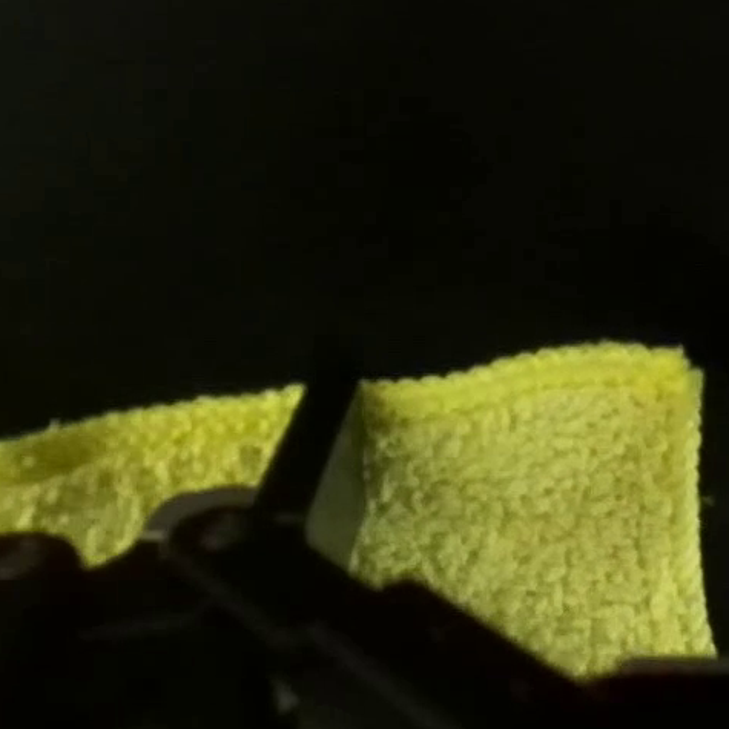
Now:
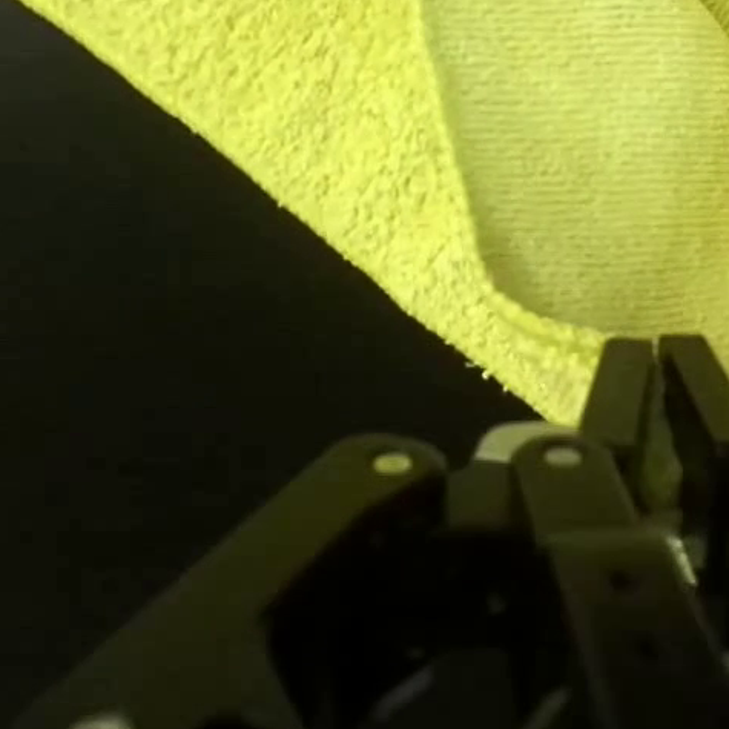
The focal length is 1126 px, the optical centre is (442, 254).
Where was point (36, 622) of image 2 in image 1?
out of view
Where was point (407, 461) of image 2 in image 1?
on the gripper
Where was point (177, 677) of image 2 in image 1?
on the gripper
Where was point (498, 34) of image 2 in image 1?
out of view
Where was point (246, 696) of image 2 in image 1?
on the gripper
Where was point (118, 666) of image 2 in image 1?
on the gripper
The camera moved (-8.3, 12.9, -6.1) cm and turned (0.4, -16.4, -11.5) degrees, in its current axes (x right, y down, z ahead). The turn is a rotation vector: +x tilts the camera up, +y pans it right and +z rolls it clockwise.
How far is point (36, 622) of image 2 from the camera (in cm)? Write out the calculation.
In image 1: out of view, so can't triangulate
Depth by eye ≈ 27.5 cm
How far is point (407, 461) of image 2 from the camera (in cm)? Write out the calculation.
In image 1: it moves with the camera, so can't triangulate
Depth by eye ≈ 12.4 cm
